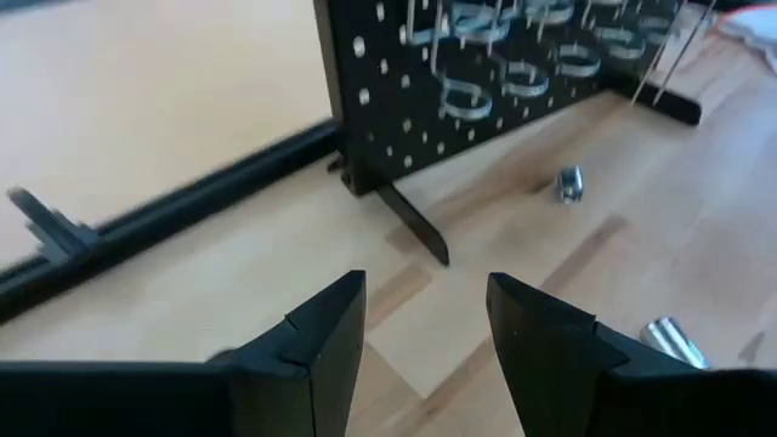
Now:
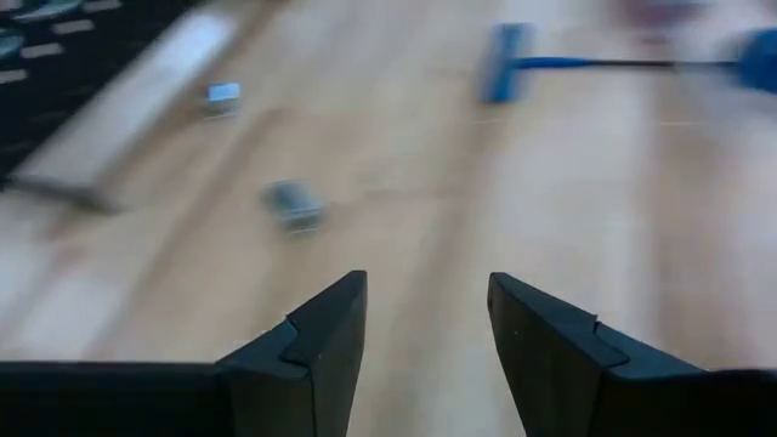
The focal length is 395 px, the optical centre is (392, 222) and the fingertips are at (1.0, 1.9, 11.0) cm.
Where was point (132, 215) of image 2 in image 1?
[460, 270]
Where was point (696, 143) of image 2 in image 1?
out of view
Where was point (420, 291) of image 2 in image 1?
out of view
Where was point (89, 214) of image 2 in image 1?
[426, 248]
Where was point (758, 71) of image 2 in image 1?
out of view
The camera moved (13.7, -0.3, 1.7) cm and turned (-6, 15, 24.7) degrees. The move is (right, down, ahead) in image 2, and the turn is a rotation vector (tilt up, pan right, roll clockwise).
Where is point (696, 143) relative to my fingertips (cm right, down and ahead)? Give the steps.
Match in image 1: out of view, so can't triangulate
Depth by eye ≈ 18.5 cm
Right of the camera ≈ 14.5 cm
Down from the camera ≈ -3.7 cm
Offset = (right, down, depth) − fingertips = (14.5, -3.7, 18.5) − (1.0, 1.9, 11.0) = (13.5, -5.6, 7.5) cm
Between the fingers? no
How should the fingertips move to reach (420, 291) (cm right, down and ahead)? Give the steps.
Match in image 1: out of view, so can't triangulate
Depth by eye ≈ 16.5 cm
Right of the camera = (x − centre x) × depth / focal length = (420 − 392) × 16.5 / 395 = 1.2 cm
Down from the camera = (y − centre y) × depth / focal length = (291 − 222) × 16.5 / 395 = 2.9 cm
Offset = (right, down, depth) − fingertips = (1.2, 2.9, 16.5) − (1.0, 1.9, 11.0) = (0.2, 1.0, 5.5) cm
Between the fingers? no
